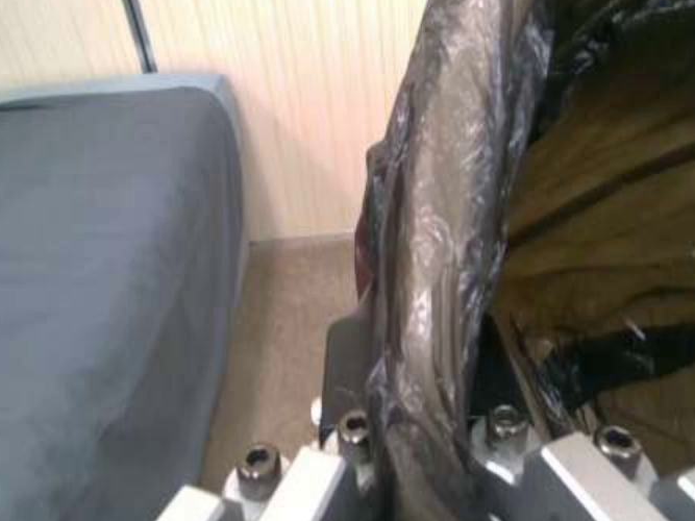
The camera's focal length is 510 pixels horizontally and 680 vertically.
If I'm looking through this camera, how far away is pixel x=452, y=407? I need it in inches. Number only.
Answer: 3.8
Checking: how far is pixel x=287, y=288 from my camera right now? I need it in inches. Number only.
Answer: 36.6
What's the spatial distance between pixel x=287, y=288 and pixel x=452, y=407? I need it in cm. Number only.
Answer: 84.3
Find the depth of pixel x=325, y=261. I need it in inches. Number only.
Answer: 38.0
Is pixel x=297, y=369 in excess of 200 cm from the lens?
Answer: no
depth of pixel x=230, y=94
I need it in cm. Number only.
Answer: 86.0
